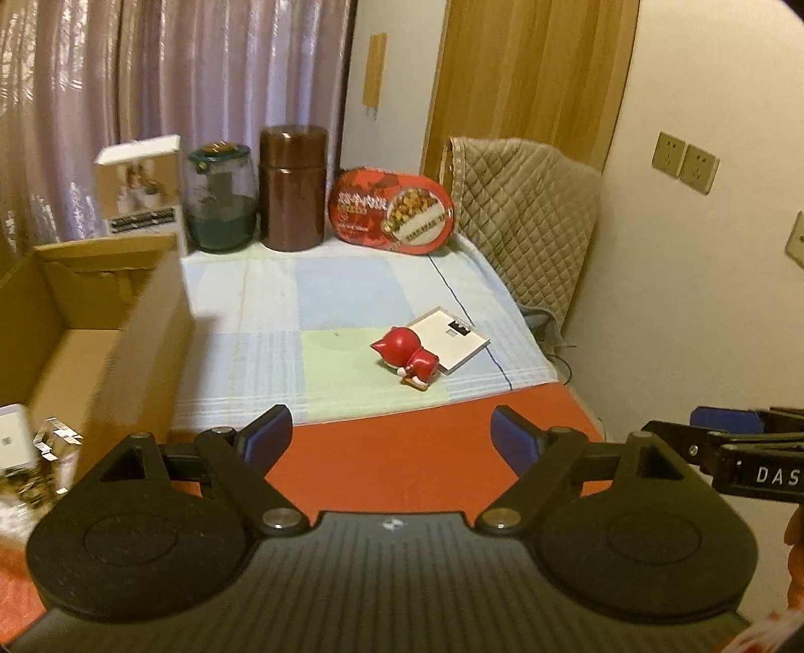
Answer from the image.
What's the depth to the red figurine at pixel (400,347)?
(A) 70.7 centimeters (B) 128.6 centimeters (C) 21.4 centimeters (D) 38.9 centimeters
D

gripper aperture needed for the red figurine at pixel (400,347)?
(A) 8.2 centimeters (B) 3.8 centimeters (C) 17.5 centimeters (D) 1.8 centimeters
B

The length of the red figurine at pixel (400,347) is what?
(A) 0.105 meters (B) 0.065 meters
B

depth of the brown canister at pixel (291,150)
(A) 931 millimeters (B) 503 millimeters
B

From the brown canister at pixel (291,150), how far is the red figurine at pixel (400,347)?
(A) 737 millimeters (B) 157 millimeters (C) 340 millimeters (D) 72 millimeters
C

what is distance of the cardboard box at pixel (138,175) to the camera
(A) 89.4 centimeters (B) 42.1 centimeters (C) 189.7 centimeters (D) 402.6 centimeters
B

